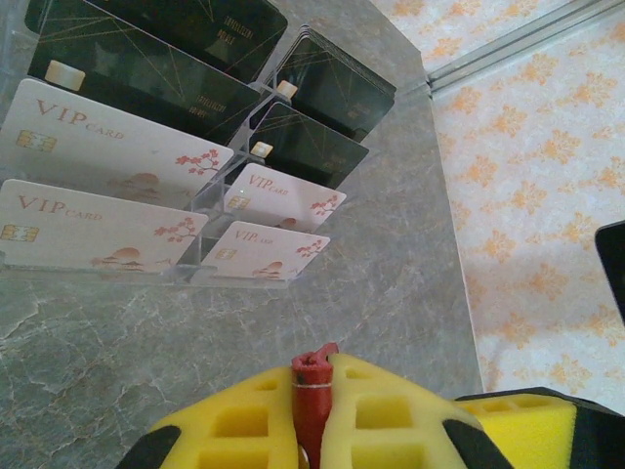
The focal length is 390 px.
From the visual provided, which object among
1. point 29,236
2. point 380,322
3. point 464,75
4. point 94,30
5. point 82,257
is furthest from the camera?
point 464,75

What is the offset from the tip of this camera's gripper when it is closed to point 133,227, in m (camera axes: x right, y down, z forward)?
(-0.082, -0.039, 0.085)

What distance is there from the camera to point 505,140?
676 millimetres

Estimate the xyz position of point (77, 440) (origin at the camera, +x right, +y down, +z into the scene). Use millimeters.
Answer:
(-106, 94, 175)

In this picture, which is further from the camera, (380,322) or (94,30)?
(380,322)

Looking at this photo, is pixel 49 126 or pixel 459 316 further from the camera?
pixel 459 316

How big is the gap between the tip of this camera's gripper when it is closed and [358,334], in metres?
0.274

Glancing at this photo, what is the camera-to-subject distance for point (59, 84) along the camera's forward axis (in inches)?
5.46

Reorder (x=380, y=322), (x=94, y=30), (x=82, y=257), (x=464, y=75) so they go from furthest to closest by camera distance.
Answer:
1. (x=464, y=75)
2. (x=380, y=322)
3. (x=82, y=257)
4. (x=94, y=30)

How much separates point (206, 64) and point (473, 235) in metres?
0.644

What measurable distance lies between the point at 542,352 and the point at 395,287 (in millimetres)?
356

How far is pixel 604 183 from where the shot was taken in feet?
1.887

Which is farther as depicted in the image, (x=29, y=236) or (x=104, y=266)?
(x=104, y=266)

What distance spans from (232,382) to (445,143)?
656 mm

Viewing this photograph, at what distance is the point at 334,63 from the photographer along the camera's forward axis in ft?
0.646

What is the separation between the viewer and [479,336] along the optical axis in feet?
2.210

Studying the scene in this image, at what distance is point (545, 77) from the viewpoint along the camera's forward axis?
0.642 metres

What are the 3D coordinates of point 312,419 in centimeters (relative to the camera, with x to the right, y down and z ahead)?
(0.1, 3.1, 6.5)

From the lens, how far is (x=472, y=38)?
0.666 metres

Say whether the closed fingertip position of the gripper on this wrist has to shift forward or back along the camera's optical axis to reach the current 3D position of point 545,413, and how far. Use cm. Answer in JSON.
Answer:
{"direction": "forward", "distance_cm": 2.7}

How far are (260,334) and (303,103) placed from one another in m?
0.157

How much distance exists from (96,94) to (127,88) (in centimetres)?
1.2

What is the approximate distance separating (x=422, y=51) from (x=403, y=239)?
16.11 inches

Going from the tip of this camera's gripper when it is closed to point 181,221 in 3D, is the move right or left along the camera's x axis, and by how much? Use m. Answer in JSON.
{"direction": "left", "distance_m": 0.064}

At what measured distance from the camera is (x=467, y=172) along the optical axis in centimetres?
71.6

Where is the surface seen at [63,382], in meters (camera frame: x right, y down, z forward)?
(-0.113, 0.068, 0.176)

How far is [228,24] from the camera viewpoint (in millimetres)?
163
